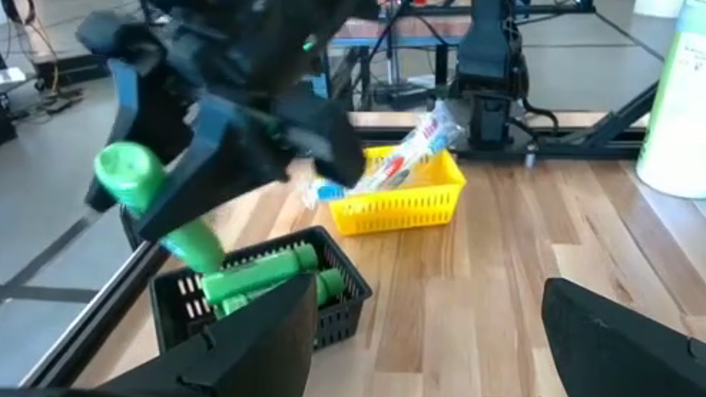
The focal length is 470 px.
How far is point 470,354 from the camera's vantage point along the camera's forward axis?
14.28 inches

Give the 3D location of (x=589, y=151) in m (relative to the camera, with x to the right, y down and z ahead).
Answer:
(0.332, -0.066, 0.628)

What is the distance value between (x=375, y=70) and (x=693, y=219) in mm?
2349

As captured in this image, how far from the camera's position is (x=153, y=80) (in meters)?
0.265

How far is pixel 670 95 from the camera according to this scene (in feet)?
1.660

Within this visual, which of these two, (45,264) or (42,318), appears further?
(45,264)

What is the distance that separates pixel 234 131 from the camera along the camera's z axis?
0.741 ft

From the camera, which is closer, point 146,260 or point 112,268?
point 146,260

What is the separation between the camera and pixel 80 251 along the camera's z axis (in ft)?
6.867

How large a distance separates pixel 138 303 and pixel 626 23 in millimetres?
5803

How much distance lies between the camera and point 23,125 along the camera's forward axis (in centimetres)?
350.5

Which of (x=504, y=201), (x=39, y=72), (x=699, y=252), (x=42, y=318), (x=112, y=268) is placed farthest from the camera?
(x=39, y=72)

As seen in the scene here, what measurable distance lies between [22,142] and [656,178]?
3719mm

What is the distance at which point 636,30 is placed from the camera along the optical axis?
4.547m

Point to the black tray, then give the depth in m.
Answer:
(340, 321), 0.367 m

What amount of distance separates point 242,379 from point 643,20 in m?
6.115

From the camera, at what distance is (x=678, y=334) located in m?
0.070

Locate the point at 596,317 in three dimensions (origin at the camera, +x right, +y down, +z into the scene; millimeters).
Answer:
(44, 21, 79)
